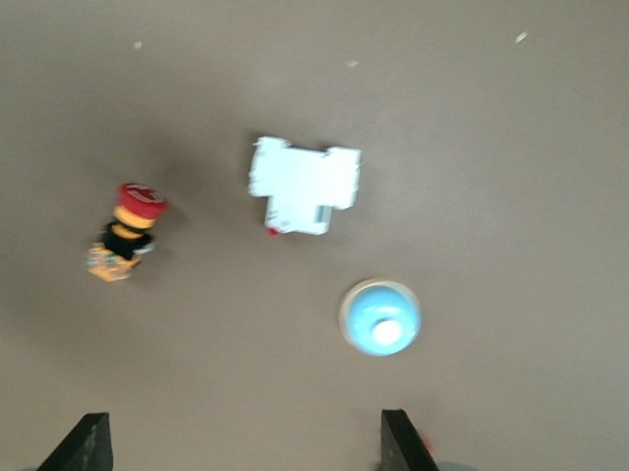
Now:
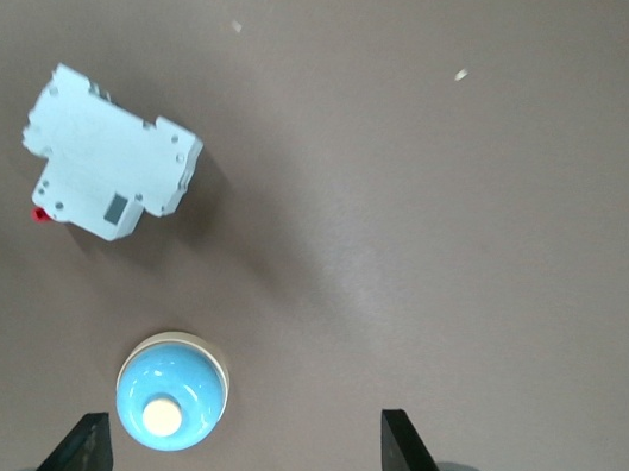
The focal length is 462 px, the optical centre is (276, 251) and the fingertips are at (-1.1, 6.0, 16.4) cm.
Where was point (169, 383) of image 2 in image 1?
[381, 311]
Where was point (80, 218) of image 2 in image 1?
[299, 226]
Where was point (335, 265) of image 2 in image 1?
[465, 201]
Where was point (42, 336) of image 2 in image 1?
[284, 306]
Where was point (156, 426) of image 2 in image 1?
[384, 339]
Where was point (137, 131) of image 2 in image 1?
[320, 160]
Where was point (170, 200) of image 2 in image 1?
[351, 196]
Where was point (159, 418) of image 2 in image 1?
[385, 333]
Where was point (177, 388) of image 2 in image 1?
[387, 313]
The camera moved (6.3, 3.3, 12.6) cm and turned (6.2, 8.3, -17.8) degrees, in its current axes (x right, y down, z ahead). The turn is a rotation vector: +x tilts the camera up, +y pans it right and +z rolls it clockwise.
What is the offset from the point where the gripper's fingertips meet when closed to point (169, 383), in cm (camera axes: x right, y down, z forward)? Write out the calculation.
Same point in image 1: (381, 311)
Lens distortion: small
Without the rotation = (381, 311) rotated by (-6.2, -8.3, 17.8) degrees = (284, 380)
Shift in x = 284 - 169 = 115 px
Pixels from centre = 284 - 276 = 8 px
Depth = (focal length * move right - pixels from centre * move ahead) / shift = (462 * 6.3 - 8 * 12.6) / 115 = (2910.6 - 100.8) / 115 = 2809.8 / 115 = 24.4 cm
Right of the camera = (x - centre x) * depth / focal length = (169 - 276) * 24.4 / 462 = -5.7 cm
Down from the camera = (y - centre y) * depth / focal length = (383 - 251) * 24.4 / 462 = 7.0 cm
From the fingertips = (right, down, depth) - fingertips = (-5.7, 7.0, 24.4) - (-1.1, 6.0, 16.4) = (-4.6, 1.0, 8.0) cm
Between the fingers? no
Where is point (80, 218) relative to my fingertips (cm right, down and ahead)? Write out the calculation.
Same point in image 1: (299, 226)
Lens distortion: small
Without the rotation = (299, 226) rotated by (-6.2, -8.3, 17.8) degrees = (232, 273)
Shift in x = 232 - 80 = 152 px
Pixels from centre = 232 - 276 = -44 px
Depth = (focal length * move right - pixels from centre * move ahead) / shift = (462 * 6.3 - (-44) * 12.6) / 152 = (2910.6 - (-554.4)) / 152 = 3465 / 152 = 22.8 cm
Right of the camera = (x - centre x) * depth / focal length = (80 - 276) * 22.8 / 462 = -9.7 cm
Down from the camera = (y - centre y) * depth / focal length = (218 - 251) * 22.8 / 462 = -1.6 cm
From the fingertips = (right, down, depth) - fingertips = (-9.7, -1.6, 22.8) - (-1.1, 6.0, 16.4) = (-8.6, -7.6, 6.4) cm
Between the fingers? no
